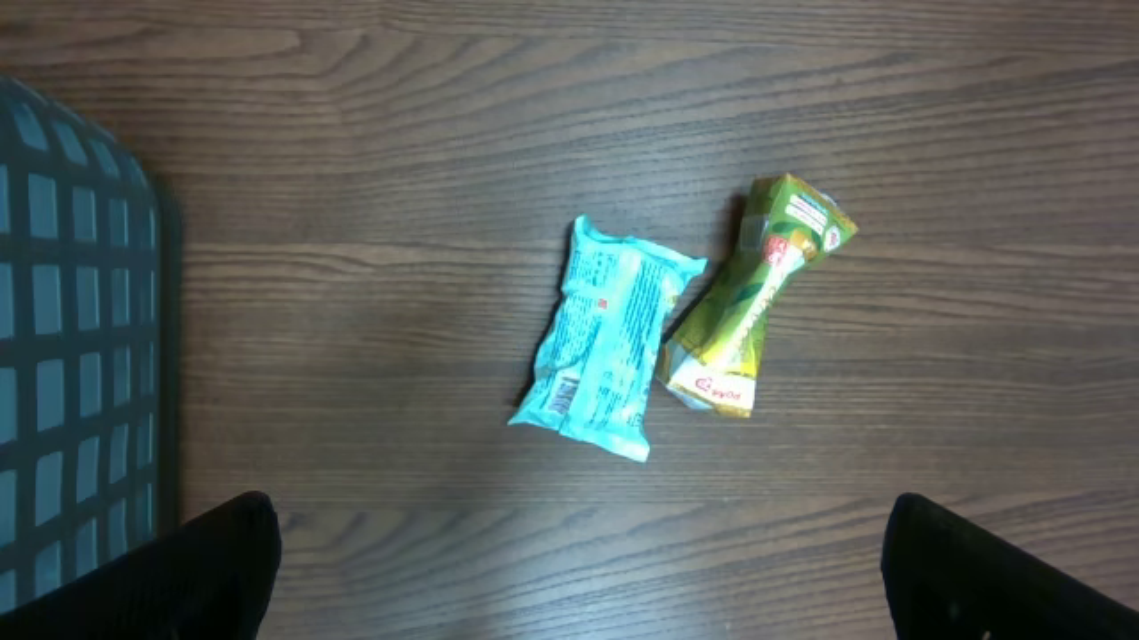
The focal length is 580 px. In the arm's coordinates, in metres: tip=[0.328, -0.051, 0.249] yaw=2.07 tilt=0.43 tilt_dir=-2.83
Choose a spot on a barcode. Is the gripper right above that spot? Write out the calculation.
Barcode: at (566, 388)
Going straight down, the gripper lands at: (532, 365)
Offset right in the image ≈ 0.019 m
Offset up in the image ≈ -0.013 m
Image right, in the arm's axes = (cos(yaw), sin(yaw)) = (cos(2.07), sin(2.07)) = (-0.479, 0.878)
Image up, in the arm's axes = (-sin(yaw), cos(yaw)) = (-0.878, -0.479)
Move = offset right × image right + offset up × image up = 0.019 × (-0.479, 0.878) + (-0.013) × (-0.878, -0.479) = (0.002, 0.023) m
Target = tip + move = (0.328, -0.051) + (0.002, 0.023) = (0.330, -0.028) m
Length of the move = √(0.002² + 0.023²) = 0.023 m
Lined up (within 0.02 m)? 0.023 ≥ 0.02, so no
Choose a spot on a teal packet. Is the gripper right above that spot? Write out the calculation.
Teal packet: at (627, 278)
Going straight down, the gripper lands at: (532, 365)
Offset right in the image ≈ 0.052 m
Offset up in the image ≈ 0.050 m
Image right, in the arm's axes = (cos(yaw), sin(yaw)) = (cos(2.07), sin(2.07)) = (-0.479, 0.878)
Image up, in the arm's axes = (-sin(yaw), cos(yaw)) = (-0.878, -0.479)
Move = offset right × image right + offset up × image up = 0.052 × (-0.479, 0.878) + 0.050 × (-0.878, -0.479) = (-0.069, 0.022) m
Target = tip + move = (0.328, -0.051) + (-0.069, 0.022) = (0.259, -0.029) m
Length of the move = √((-0.069)² + 0.022²) = 0.072 m
Lined up (within 0.02 m)? 0.072 ≥ 0.02, so no
